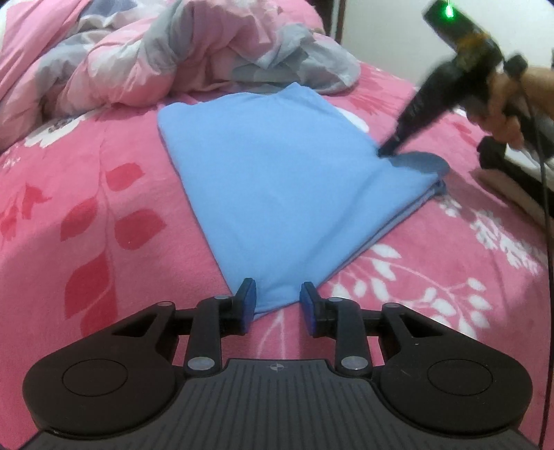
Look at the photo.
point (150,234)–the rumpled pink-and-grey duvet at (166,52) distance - 11 inches
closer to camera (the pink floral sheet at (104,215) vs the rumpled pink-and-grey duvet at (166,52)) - the pink floral sheet
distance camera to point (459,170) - 11 inches
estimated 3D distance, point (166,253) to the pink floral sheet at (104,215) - 3 inches
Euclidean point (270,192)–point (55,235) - 8 inches
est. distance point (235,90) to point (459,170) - 15 inches
